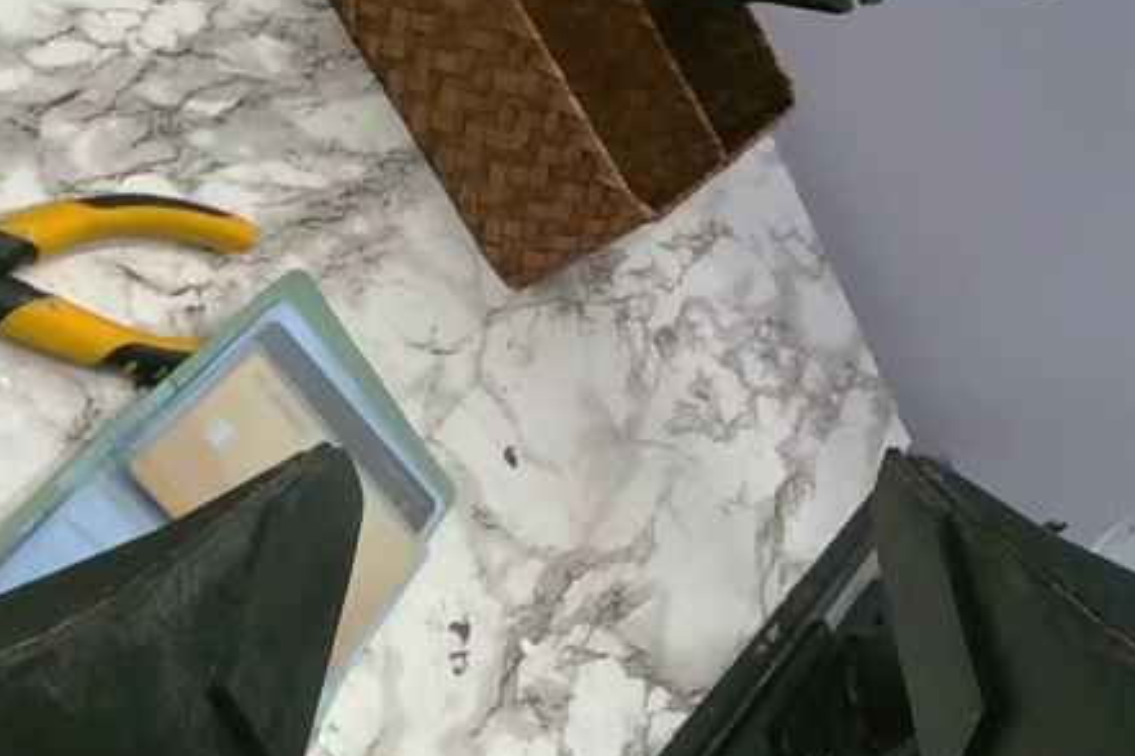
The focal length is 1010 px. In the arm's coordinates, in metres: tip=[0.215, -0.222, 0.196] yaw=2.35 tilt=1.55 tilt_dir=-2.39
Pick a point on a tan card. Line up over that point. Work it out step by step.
Tan card: at (248, 425)
Going straight down, the gripper lands at: (31, 727)
Error right in the picture: about 0.021 m
Error up in the picture: about 0.089 m
Picture right, in the arm's axes = (cos(yaw), sin(yaw)) = (cos(2.35), sin(2.35)) = (-0.703, 0.711)
Picture up, in the arm's axes = (-sin(yaw), cos(yaw)) = (-0.711, -0.703)
Move = error right * picture right + error up * picture up = 0.021 * (-0.703, 0.711) + 0.089 * (-0.711, -0.703) = (-0.078, -0.048) m
Goal = tip + move = (0.215, -0.222) + (-0.078, -0.048) = (0.137, -0.270) m
Length of the move = sqrt((-0.078)^2 + (-0.048)^2) = 0.092 m
Lined up before moving (within 0.02 m)? 0.092 >= 0.02, so no
